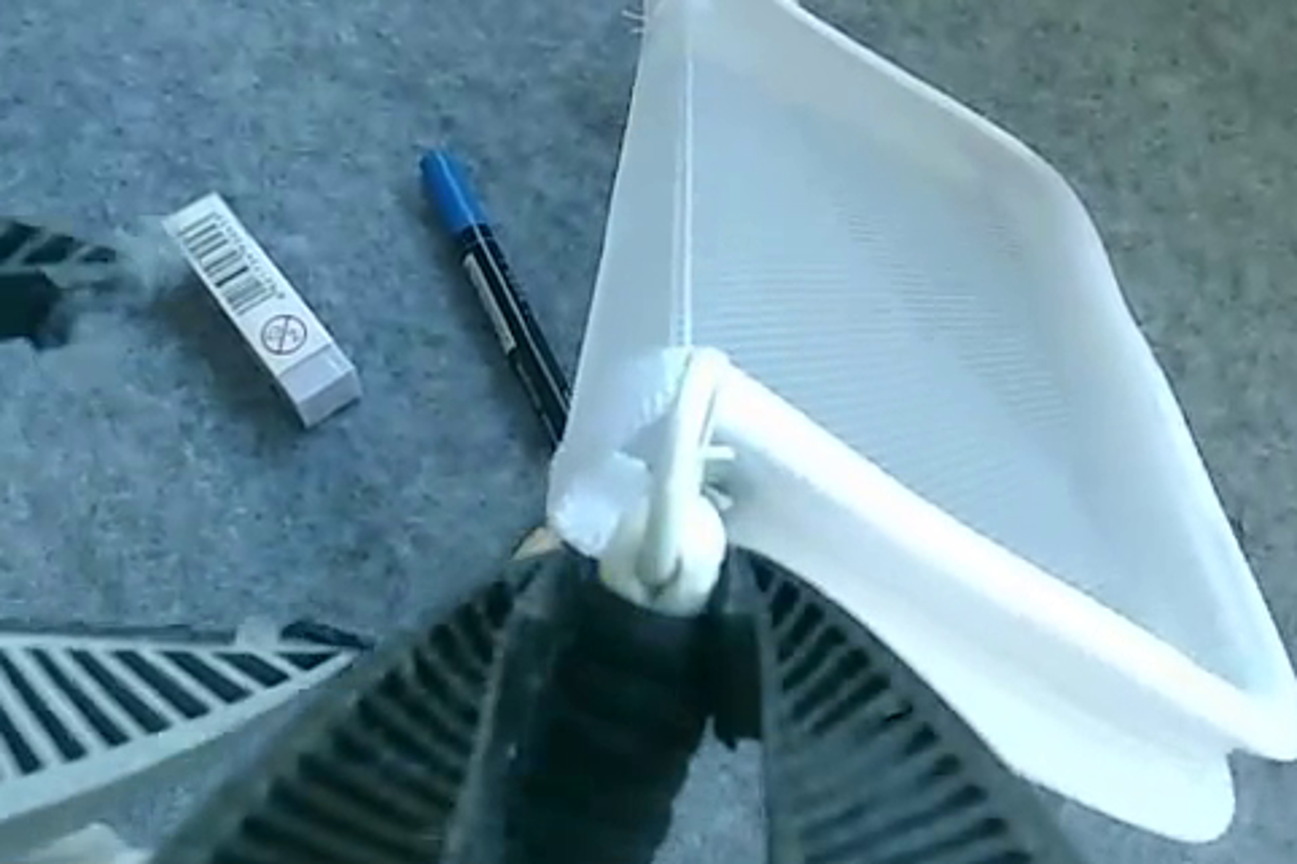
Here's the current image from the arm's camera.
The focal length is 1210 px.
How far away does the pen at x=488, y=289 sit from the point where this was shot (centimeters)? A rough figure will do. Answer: 30cm.
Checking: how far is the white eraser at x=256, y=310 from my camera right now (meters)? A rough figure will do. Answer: 0.29m.
